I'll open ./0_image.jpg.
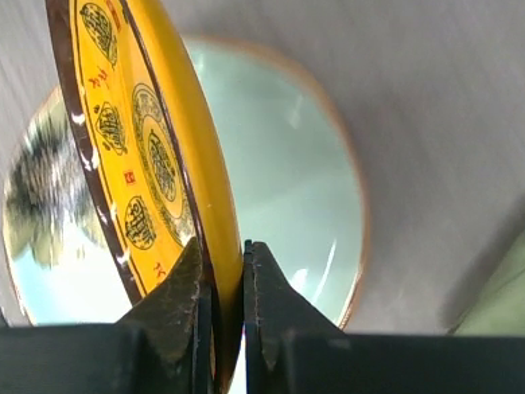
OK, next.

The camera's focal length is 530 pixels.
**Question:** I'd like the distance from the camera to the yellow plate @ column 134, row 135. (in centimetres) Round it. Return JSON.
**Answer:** {"estimate_cm": 19}

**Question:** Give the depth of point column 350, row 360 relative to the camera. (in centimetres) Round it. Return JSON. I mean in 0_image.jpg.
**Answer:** {"estimate_cm": 3}

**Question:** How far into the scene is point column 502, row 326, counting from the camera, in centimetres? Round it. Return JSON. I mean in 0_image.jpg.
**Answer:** {"estimate_cm": 26}

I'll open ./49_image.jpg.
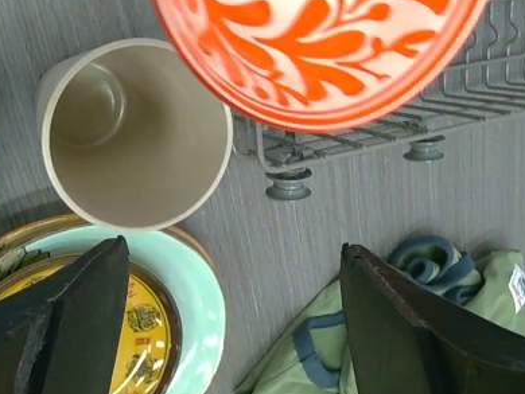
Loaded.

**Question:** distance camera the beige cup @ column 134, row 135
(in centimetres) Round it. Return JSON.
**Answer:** {"estimate_cm": 34}

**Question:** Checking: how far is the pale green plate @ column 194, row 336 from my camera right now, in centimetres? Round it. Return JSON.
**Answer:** {"estimate_cm": 39}

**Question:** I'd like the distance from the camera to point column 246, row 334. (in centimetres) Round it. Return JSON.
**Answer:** {"estimate_cm": 46}

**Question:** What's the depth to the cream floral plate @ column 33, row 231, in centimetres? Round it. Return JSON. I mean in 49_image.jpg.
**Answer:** {"estimate_cm": 31}

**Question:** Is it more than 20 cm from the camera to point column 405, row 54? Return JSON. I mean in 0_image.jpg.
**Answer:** {"estimate": true}

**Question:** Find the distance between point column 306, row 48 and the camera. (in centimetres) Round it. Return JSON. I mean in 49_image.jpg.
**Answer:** {"estimate_cm": 18}

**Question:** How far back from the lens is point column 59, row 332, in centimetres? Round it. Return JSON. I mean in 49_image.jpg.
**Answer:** {"estimate_cm": 9}

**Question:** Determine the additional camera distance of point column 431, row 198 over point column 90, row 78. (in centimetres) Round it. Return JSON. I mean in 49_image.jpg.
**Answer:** {"estimate_cm": 20}

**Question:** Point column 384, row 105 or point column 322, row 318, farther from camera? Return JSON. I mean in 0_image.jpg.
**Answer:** {"estimate": "point column 384, row 105"}

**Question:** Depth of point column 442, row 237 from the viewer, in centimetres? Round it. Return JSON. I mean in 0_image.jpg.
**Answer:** {"estimate_cm": 29}

